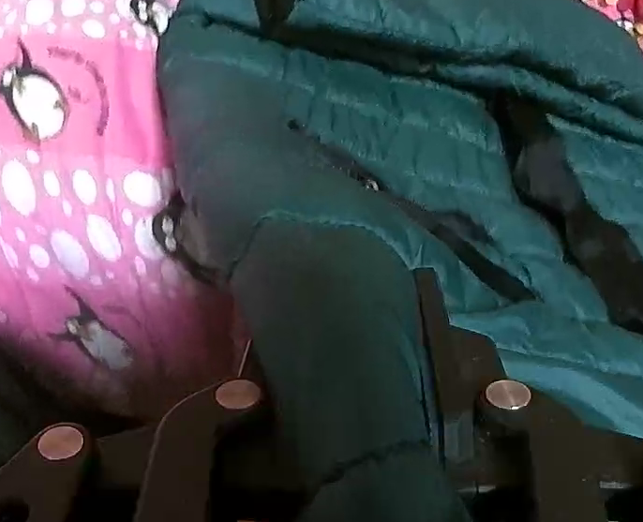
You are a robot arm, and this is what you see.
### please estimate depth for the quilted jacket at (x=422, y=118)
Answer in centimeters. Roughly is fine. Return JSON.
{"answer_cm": 31}

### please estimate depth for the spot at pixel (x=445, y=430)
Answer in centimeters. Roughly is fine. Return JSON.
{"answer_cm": 8}

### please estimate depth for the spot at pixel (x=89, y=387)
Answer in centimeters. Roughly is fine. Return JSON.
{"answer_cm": 27}

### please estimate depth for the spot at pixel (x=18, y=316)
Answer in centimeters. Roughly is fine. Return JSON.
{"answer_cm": 27}

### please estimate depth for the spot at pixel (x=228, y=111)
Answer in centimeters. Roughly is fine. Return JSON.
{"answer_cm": 24}

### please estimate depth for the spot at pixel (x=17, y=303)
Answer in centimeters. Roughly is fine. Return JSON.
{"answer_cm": 27}

